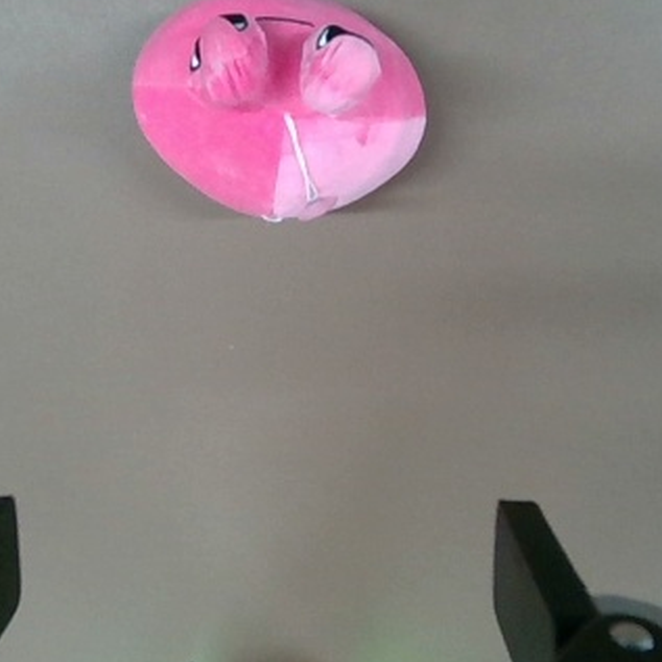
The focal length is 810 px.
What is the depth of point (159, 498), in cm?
68.1
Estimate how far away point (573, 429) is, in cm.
64.8
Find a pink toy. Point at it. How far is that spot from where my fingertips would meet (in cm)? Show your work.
Where the fingertips would meet: at (256, 549), depth ≈ 16.4 cm
Pink toy: at (280, 103), depth ≈ 46.9 cm
Forward = object depth - fingertip depth = 46.9 - 16.4 = 30.5 cm
Right of the fingertips ≈ -0.5 cm
Down from the fingertips ≈ -14.3 cm
Distance = √(forward² + right² + down²) = √(30.5² + (-0.5)² + (-14.3)²) = 33.7 cm
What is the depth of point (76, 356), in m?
0.66
